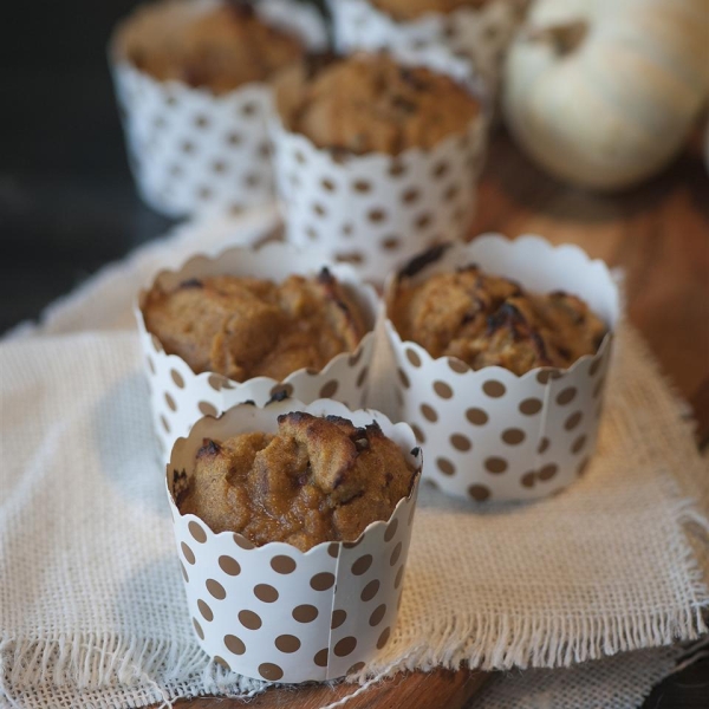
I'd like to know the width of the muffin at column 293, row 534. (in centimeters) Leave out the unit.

6.5

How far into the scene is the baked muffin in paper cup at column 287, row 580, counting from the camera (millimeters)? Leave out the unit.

442

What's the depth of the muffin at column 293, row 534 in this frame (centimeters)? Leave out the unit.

45.1

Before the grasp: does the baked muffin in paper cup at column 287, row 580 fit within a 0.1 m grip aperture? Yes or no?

yes

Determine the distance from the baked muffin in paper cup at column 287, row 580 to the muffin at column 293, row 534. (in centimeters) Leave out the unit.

1.4

